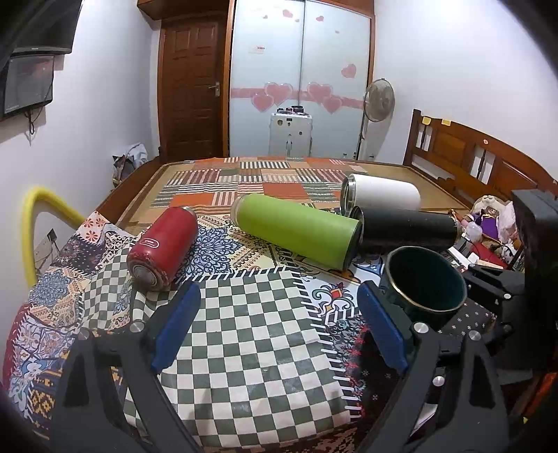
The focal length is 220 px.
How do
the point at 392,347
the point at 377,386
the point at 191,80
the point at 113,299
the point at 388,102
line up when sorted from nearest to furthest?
the point at 392,347
the point at 377,386
the point at 113,299
the point at 388,102
the point at 191,80

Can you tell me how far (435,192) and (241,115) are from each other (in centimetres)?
181.4

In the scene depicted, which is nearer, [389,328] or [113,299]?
[389,328]

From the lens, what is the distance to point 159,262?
19.3cm

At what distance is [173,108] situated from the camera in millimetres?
2150

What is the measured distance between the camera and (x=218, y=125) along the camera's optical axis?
238.1 centimetres

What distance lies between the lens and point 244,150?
2.09 meters

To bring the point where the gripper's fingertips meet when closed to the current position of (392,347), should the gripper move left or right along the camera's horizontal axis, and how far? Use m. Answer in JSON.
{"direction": "right", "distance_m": 0.048}

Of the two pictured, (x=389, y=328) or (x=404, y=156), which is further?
(x=404, y=156)

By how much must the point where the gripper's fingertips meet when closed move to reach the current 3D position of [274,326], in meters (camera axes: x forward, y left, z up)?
(0.058, 0.004, -0.063)

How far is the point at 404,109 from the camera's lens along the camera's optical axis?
1.48 meters

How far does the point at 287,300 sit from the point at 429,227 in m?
0.23

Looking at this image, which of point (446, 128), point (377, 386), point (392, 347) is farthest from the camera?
point (446, 128)

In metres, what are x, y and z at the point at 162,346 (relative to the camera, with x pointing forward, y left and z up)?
(0.065, 0.046, -0.049)

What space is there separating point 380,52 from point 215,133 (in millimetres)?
2190

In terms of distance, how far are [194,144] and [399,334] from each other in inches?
112.07

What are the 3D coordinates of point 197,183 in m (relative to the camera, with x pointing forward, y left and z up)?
(0.955, 0.389, 0.196)

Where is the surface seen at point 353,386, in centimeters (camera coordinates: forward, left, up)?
(13.1, -6.1, -13.4)

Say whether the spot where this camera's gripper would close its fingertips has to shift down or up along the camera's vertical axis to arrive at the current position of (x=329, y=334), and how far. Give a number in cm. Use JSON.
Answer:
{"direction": "down", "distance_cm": 7.0}

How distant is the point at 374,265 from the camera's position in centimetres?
26.7

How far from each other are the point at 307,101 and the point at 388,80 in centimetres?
89.1

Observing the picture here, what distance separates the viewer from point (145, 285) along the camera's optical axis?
20.2cm

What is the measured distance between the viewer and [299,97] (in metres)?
1.87

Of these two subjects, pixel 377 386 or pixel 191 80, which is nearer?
pixel 377 386

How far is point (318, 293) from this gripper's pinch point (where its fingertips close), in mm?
114

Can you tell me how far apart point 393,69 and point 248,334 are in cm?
233.6

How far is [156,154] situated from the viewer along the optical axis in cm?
239.0
